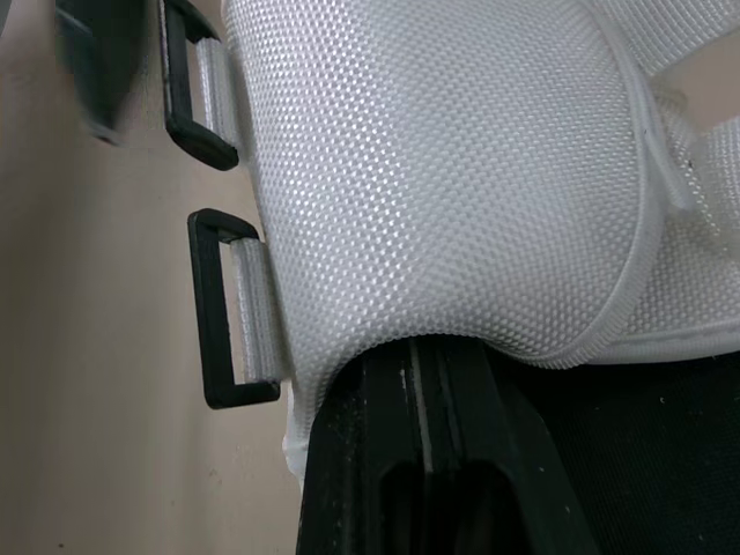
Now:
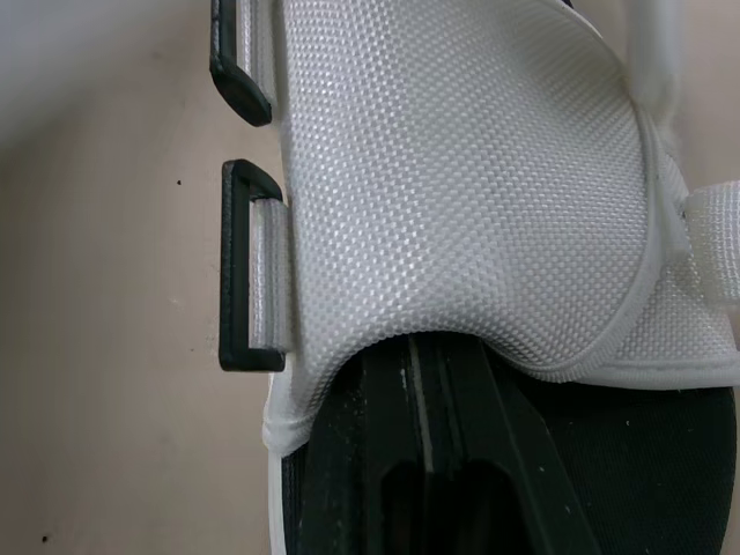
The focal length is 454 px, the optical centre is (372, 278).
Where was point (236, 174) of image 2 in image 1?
[201, 224]
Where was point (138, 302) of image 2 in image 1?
[163, 347]
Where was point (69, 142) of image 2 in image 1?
[93, 211]
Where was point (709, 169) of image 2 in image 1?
[718, 113]
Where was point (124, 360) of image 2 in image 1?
[156, 402]
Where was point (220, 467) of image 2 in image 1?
[247, 492]
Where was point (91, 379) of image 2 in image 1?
[131, 423]
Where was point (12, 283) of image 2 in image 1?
[59, 346]
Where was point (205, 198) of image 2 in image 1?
hidden
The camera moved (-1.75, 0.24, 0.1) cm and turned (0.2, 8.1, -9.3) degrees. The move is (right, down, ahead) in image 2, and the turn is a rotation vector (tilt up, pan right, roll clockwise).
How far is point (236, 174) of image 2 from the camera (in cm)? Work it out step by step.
Match in image 1: (201, 224)
Lens distortion: small
With the camera's turn undone = (201, 224) rotated by (-0.2, -8.1, 9.3) degrees = (135, 188)
Shift in x = 135 - 236 = -101 px
Pixels from centre = 135 - 372 = -237 px
Depth = (focal length × move right - pixels from centre × move ahead) / shift = (454 × (-1.75) - (-237) × 0.1) / (-101) = (-794.5 - (-23.7)) / (-101) = -770.8 / (-101) = 7.6 cm
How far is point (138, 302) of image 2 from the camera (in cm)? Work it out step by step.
Match in image 1: (163, 347)
Lens distortion: small
With the camera's turn undone = (163, 347) rotated by (-0.2, -8.1, 9.3) degrees = (70, 311)
Shift in x = 70 - 138 = -68 px
Pixels from centre = 70 - 372 = -302 px
Depth = (focal length × move right - pixels from centre × move ahead) / shift = (454 × (-1.75) - (-302) × 0.1) / (-68) = (-794.5 - (-30.2)) / (-68) = -764.3 / (-68) = 11.2 cm
